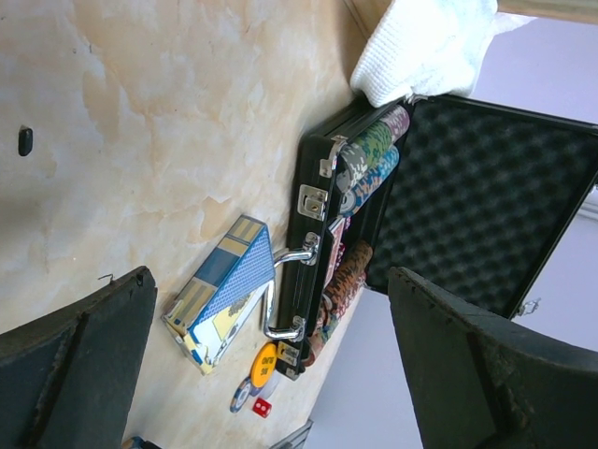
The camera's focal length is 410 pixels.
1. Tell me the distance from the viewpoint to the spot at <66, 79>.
About 131 millimetres
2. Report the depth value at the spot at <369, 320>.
About 1026 millimetres
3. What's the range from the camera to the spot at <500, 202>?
About 502 millimetres
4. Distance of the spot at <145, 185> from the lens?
About 184 millimetres
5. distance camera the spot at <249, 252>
About 262 millimetres
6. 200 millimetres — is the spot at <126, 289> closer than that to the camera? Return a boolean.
True
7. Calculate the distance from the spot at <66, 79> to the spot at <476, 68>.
About 442 millimetres
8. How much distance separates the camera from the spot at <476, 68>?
About 457 millimetres
